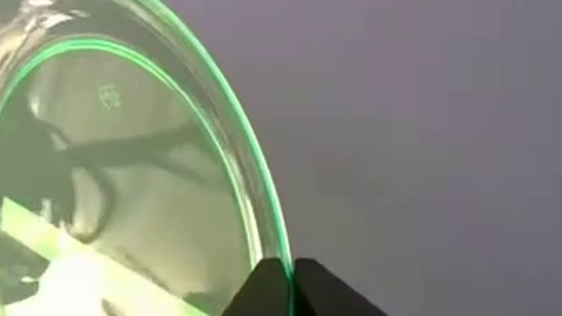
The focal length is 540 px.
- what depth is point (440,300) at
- 13 centimeters.
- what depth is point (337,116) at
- 15 centimeters.
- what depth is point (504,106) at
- 13 centimeters.
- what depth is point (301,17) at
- 16 centimeters.
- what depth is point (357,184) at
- 15 centimeters.
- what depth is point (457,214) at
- 13 centimeters.
